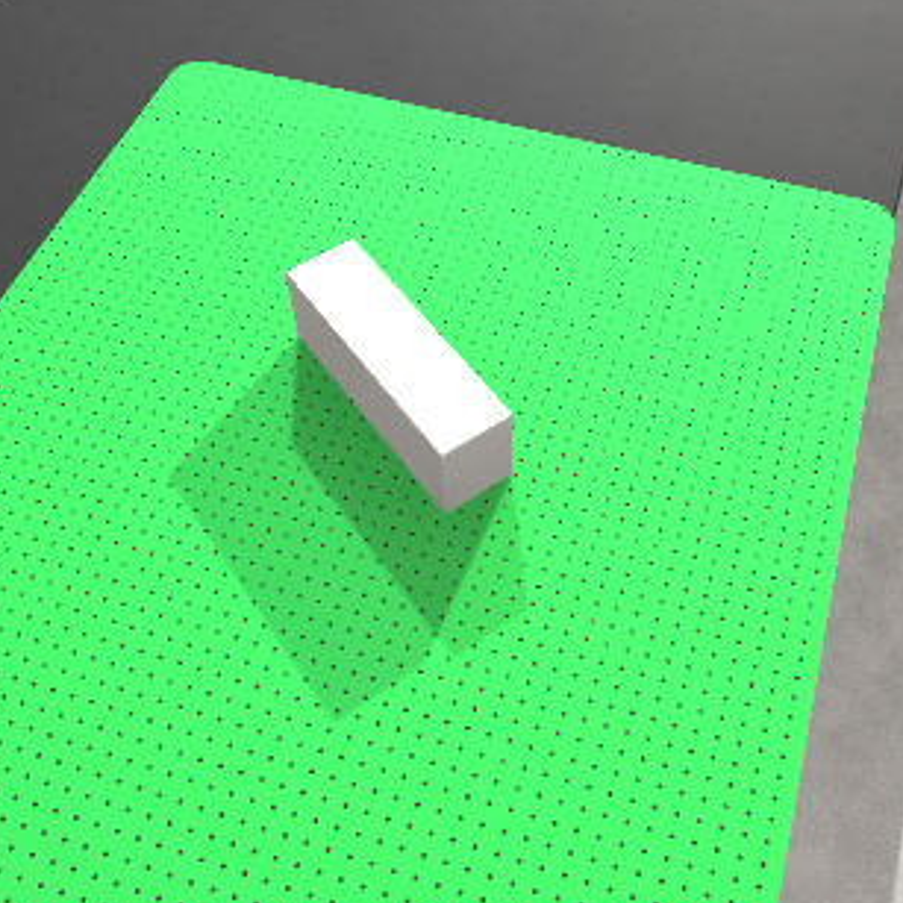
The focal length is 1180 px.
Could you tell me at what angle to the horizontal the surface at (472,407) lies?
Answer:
0 deg
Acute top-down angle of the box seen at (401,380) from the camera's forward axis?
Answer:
32 deg
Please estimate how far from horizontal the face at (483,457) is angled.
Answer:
90 deg
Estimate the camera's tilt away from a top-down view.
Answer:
35 deg
